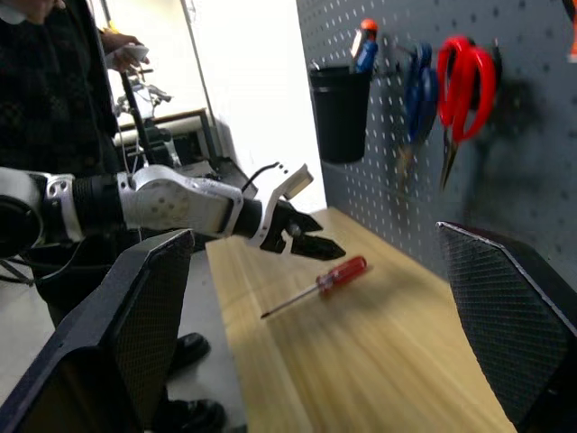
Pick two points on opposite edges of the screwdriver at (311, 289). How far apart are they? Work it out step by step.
Physical size ≈ 18.0 cm
Endpoints: (261, 317), (366, 261)
Size in the image = √((366 − 261)² + (317 − 261)²) = 119 px
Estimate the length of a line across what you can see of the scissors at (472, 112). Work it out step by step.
Physical size ≈ 4.5 cm
Endpoints: (440, 112), (490, 112)
Size in the image = 490 − 440 = 50 px
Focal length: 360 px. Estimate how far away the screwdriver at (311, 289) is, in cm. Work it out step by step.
Distance = focal length × physical size ÷ size in the image = 360 × 18.0 ÷ 119 = 54.5 cm
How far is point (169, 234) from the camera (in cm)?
9.3
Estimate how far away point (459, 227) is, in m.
0.093
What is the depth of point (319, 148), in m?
0.514
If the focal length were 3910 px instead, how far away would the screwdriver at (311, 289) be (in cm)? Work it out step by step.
Distance = focal length × physical size ÷ size in the image = 3910 × 18.0 ÷ 119 = 591.4 cm
